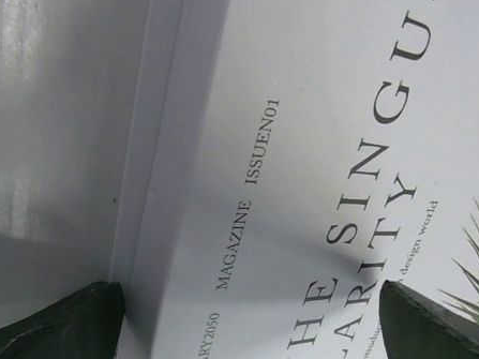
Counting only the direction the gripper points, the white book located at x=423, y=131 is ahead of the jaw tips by 3.6cm.
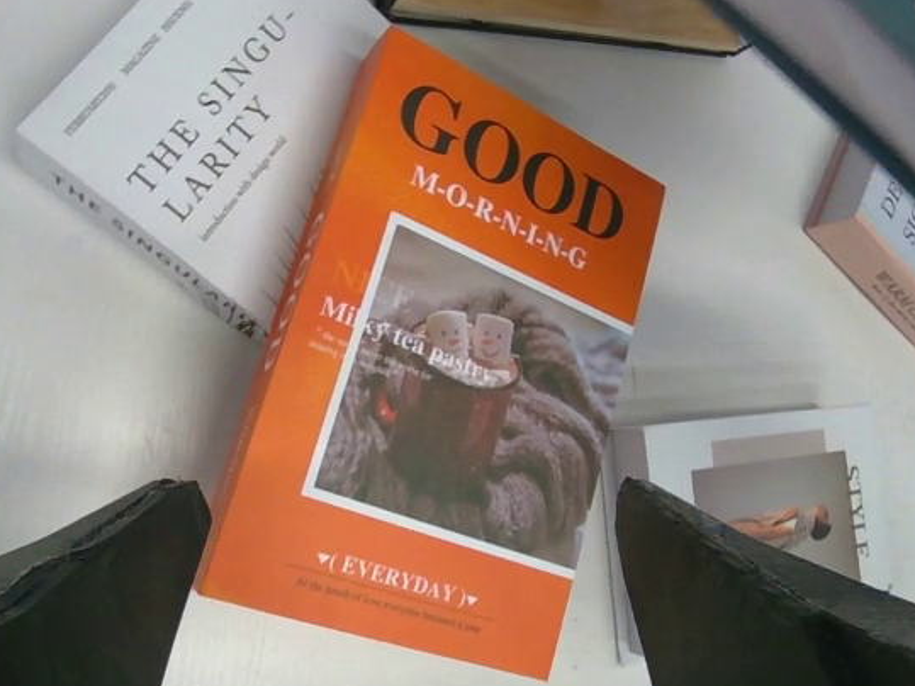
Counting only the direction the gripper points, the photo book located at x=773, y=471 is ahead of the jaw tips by 19.9cm.
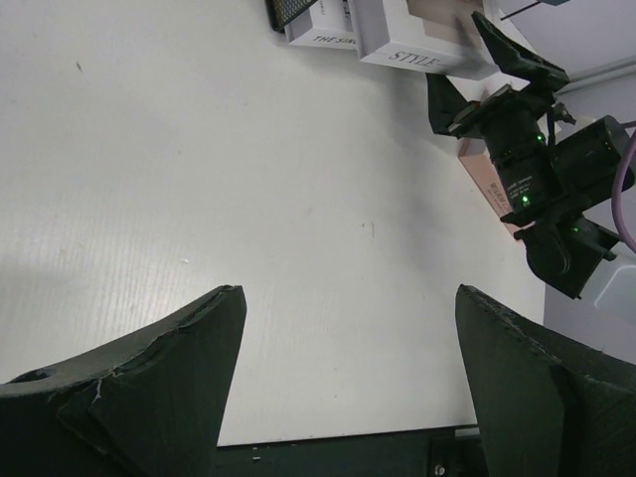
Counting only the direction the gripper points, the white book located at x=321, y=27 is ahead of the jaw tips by 32.4cm.
